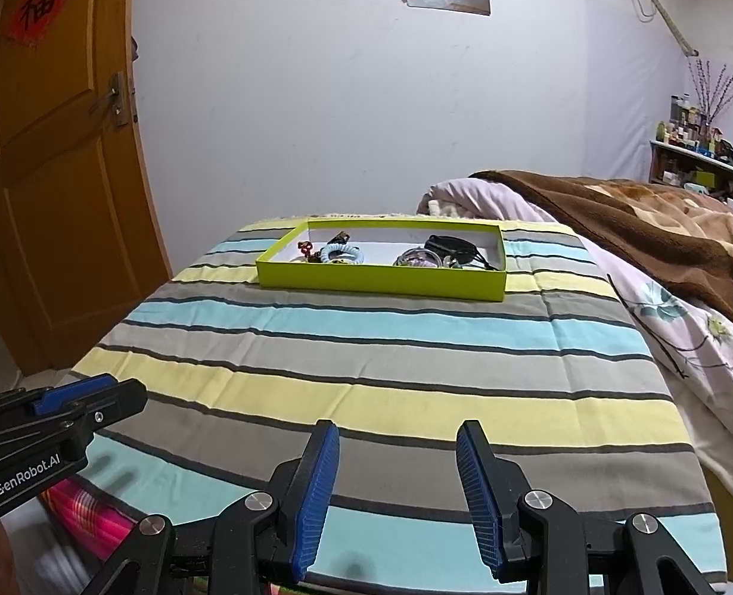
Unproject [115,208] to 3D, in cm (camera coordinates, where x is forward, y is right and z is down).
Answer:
(95.8, -81.0, -30.9)

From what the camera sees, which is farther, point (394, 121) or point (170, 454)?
point (394, 121)

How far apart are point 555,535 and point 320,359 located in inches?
9.81

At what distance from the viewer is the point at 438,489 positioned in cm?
17.8

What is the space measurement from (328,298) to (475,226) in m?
0.223

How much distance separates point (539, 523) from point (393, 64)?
156.2 centimetres

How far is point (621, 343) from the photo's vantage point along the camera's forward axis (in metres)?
0.269

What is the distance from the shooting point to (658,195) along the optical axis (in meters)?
0.844

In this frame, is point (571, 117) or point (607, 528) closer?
point (607, 528)

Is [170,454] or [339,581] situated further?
[170,454]

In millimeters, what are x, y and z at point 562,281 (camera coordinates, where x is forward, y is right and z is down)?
(366, 217, -23)

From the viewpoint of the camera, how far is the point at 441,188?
87.3cm

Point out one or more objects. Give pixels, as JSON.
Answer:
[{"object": "jewelry", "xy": [342, 254]}, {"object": "shelf clutter", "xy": [695, 123]}]

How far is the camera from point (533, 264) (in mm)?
416

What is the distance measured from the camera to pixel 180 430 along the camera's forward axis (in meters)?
0.230

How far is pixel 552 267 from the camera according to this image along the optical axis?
399 millimetres

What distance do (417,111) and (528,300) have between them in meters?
1.295

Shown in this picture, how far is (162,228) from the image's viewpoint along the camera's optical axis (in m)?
1.353
